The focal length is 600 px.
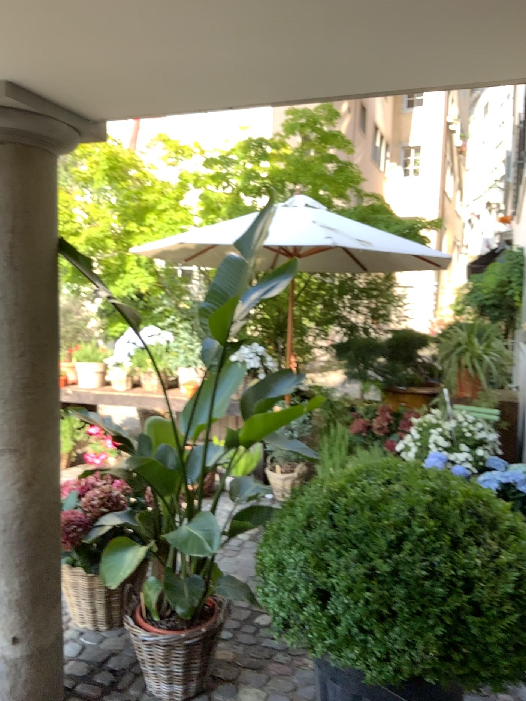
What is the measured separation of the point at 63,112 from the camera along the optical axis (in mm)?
2000

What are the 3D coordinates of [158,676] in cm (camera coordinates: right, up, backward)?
(-40, -125, -231)

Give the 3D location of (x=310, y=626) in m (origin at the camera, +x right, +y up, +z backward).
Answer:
(0.14, -0.81, -1.76)

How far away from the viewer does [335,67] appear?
159 cm

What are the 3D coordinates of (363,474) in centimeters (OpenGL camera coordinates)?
(34, -42, -203)

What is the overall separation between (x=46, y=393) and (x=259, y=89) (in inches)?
47.7

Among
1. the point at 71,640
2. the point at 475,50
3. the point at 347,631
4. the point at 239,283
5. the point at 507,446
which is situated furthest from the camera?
the point at 507,446

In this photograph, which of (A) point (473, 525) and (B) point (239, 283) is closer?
(A) point (473, 525)

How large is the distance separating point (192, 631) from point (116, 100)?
188 cm

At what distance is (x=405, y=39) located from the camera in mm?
1440

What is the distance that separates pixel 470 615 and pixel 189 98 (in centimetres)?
169

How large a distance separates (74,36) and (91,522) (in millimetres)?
1882

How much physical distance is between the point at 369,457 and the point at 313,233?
1813 millimetres

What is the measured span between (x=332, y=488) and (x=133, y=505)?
0.91 meters

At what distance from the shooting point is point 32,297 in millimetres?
2032

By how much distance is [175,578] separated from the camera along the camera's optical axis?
7.36ft

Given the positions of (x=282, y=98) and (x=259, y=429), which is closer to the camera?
(x=282, y=98)

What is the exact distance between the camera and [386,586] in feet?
5.42

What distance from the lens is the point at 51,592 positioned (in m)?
2.13

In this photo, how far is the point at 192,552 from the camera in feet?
7.17

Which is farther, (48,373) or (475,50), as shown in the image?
(48,373)

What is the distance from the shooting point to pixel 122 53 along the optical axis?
5.10 feet

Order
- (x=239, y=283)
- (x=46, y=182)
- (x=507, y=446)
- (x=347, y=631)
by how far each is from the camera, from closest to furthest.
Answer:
(x=347, y=631) < (x=46, y=182) < (x=239, y=283) < (x=507, y=446)
